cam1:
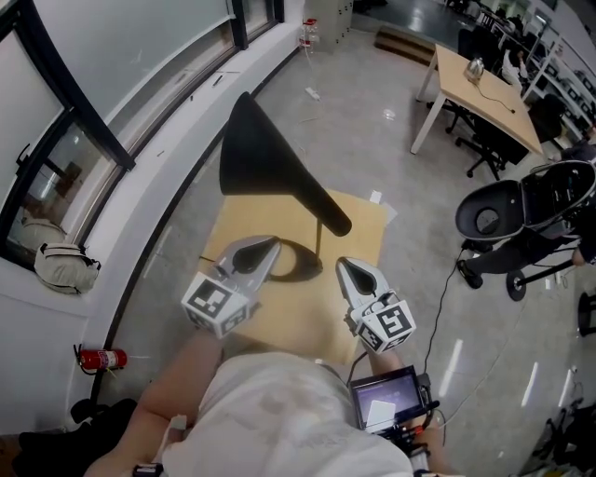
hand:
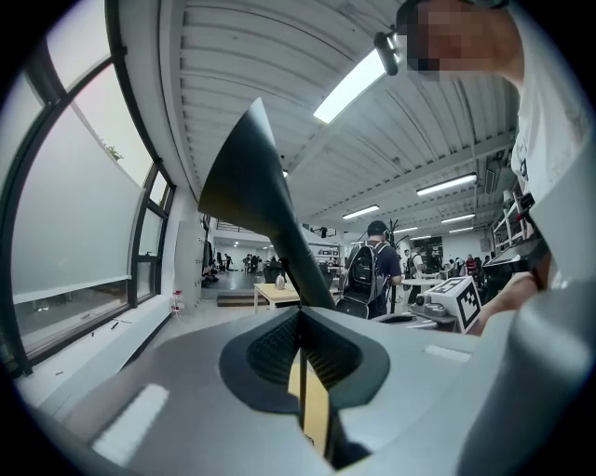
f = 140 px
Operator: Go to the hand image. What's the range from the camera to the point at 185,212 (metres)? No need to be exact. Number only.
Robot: 2.6
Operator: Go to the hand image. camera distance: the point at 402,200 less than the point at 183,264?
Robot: no
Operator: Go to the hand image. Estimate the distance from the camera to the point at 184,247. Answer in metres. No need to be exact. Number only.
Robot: 2.3
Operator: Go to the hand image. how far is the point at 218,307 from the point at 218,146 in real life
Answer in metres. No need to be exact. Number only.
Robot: 3.3
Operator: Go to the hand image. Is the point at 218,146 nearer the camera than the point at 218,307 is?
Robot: yes
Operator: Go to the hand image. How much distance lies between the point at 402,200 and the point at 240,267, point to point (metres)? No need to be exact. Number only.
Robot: 5.8
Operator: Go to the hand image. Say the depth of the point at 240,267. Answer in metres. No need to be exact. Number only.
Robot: 5.1
